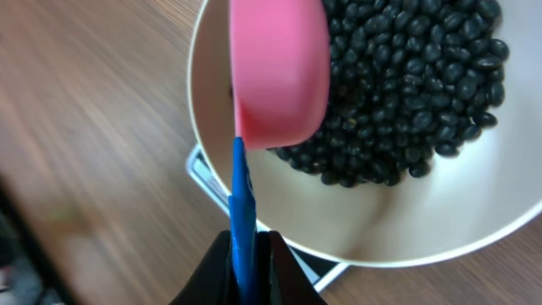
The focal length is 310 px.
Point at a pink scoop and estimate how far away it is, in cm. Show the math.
Position in the image: (278, 36)
Edge pixels: (231, 61), (329, 57)
Apparent span = √((329 − 231)² + (61 − 57)²) = 98 px
Actual span ≈ 4.2 cm
Distance = focal length × actual span ÷ apparent span = 310 × 4.2 ÷ 98 = 13.3 cm
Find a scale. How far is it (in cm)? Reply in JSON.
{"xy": [323, 271], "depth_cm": 22.7}
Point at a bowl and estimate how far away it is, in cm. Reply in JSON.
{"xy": [417, 223], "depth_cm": 14.4}
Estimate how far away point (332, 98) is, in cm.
18.4
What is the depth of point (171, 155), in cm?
30.9
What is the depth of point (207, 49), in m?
0.179
